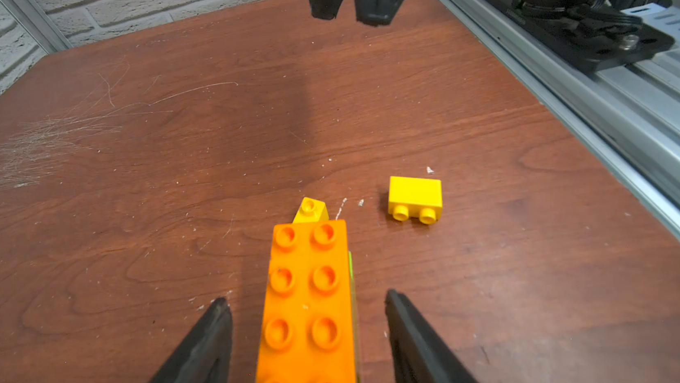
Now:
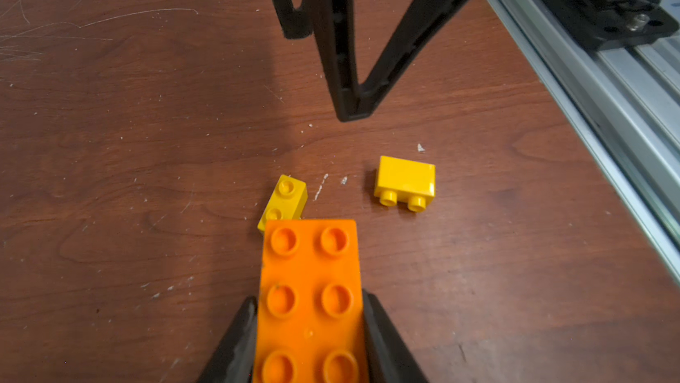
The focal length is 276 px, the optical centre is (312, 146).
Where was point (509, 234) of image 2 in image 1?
[524, 240]
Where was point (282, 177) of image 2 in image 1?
[305, 199]
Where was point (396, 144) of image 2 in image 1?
[406, 169]
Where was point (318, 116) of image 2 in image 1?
[336, 152]
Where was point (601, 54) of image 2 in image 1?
[600, 73]
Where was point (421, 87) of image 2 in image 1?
[427, 119]
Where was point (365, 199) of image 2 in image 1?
[381, 217]
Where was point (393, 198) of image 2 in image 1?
[404, 212]
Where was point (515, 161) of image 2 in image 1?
[523, 173]
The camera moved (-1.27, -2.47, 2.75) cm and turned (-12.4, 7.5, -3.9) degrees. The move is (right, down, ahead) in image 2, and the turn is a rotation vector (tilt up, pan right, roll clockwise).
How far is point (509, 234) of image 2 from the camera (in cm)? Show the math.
Match in image 1: (524, 240)
Lens distortion: small, but non-square pixels can throw off triangulation
Estimated depth: about 15.3 cm
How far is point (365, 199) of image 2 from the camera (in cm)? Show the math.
Match in image 1: (381, 217)
Lens distortion: small
Corrected for the turn = (381, 217) rotated by (12.4, -7.5, 3.9) degrees = (339, 158)
Shift in y = 158 - 199 = -41 px
Pixels from centre = 158 - 146 = 12 px
Depth = (focal length * move down - pixels from centre * move ahead) / shift = (276 * (-2.47) - 12 * 2.75) / (-41) = (-681.72 - 33) / (-41) = -714.72 / (-41) = 17.4 cm
